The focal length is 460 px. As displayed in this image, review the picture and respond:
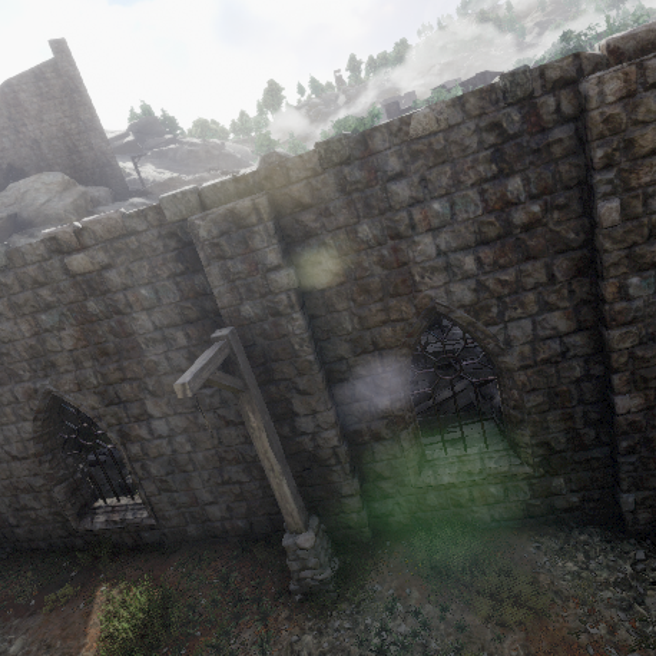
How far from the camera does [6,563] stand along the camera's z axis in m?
10.6

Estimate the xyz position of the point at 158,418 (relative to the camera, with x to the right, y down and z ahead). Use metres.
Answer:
(-3.17, 1.70, 8.81)

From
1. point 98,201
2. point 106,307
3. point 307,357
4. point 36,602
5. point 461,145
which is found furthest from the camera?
point 98,201

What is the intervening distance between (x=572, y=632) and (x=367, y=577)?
317 cm

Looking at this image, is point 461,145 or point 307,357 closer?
point 461,145

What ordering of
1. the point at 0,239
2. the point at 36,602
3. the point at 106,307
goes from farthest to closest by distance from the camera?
the point at 0,239 > the point at 36,602 > the point at 106,307

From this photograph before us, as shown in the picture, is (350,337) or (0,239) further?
(0,239)

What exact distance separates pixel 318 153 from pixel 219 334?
9.50ft

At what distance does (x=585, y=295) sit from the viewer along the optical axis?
6.43 metres

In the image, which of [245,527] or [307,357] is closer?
[307,357]

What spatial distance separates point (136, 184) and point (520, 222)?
6282 cm

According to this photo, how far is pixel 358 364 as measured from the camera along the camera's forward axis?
25.0 ft

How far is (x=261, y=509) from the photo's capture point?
30.1 feet

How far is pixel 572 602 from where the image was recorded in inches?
263

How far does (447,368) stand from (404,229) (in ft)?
27.0

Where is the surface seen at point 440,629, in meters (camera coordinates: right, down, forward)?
(1.67, 4.43, 6.79)

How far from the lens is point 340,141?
629cm

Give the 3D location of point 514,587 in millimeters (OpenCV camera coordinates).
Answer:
(2825, 3902, 6873)

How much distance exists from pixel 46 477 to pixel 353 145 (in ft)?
29.9

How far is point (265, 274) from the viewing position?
6.96 metres

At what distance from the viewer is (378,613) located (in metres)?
7.28

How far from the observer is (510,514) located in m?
8.09

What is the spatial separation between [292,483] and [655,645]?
5292mm
